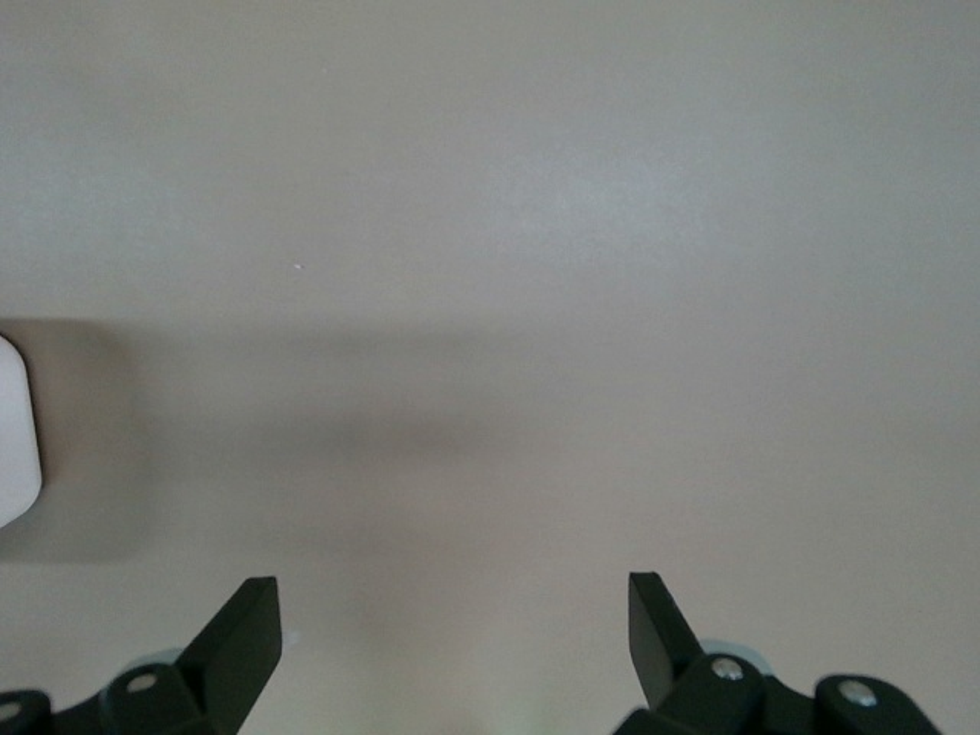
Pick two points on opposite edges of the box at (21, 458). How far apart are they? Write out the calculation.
Physical span ≈ 15.7 cm
Endpoints: (21, 354), (21, 516)
Span in the image = 516 - 354 = 162 px
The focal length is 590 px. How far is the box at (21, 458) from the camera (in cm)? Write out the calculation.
Depth = focal length · physical span / span in the image = 590 · 15.7 / 162 = 57.2 cm
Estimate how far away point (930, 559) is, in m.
0.593
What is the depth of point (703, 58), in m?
0.513
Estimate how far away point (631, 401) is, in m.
0.573
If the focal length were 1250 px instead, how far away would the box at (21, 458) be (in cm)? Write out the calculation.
Depth = focal length · physical span / span in the image = 1250 · 15.7 / 162 = 121.1 cm
